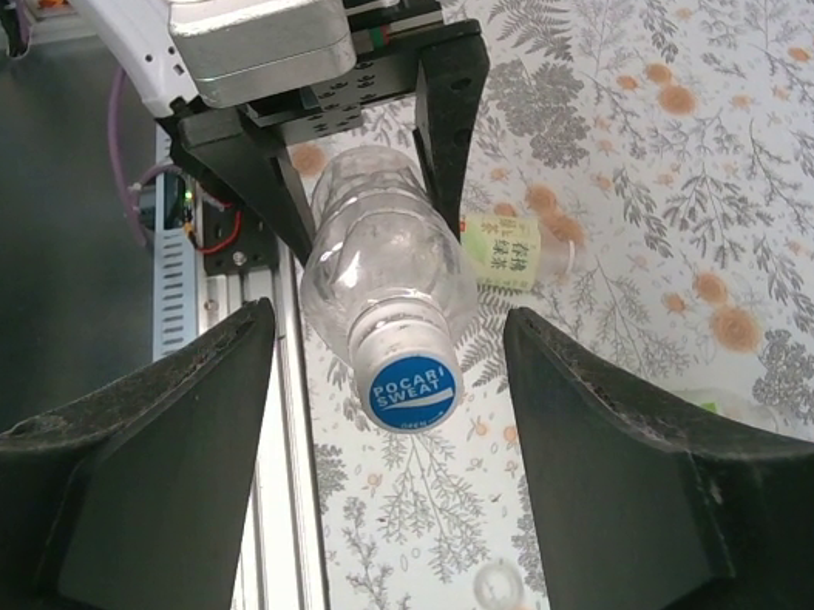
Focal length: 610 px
The left/right gap between the gripper fingers and the loose pale cap at <498, 586> measures 0.08 metres to the right.
Ignoring sideways offset, the yellow-green label at <508, 250> is ahead of the fingertips along the gripper's axis by 0.25 metres.
To line the gripper up with the yellow-green label at <508, 250>, it needs to move 0.10 metres to the right.
The blue-topped cap at <411, 391> is located 0.03 metres from the end effector's fingertips.
